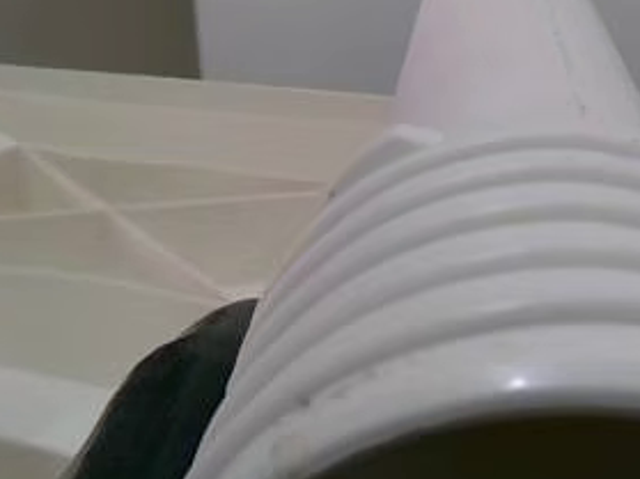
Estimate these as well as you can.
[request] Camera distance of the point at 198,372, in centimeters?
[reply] 7.4
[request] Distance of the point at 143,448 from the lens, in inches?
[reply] 2.7
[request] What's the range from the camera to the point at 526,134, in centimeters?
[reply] 6.3
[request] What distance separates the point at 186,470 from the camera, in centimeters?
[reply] 6.6
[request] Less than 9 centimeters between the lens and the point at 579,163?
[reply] yep
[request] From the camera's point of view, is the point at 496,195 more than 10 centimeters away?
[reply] nope
